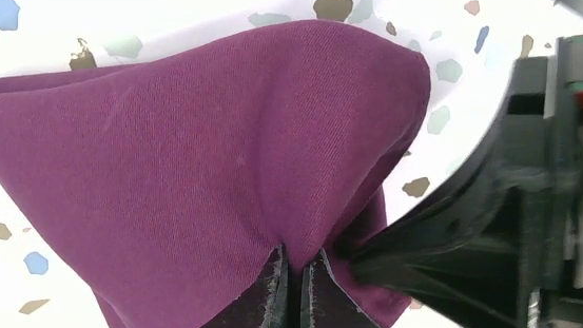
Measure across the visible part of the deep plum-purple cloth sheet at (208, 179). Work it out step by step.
Physical size ≈ 15.6 cm
Endpoints: (5, 187), (388, 173)
Size in the image = √((388 − 5)² + (187 − 173)²) = 383 px
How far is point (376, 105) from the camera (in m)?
0.128
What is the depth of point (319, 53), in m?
0.125
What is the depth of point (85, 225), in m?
0.166
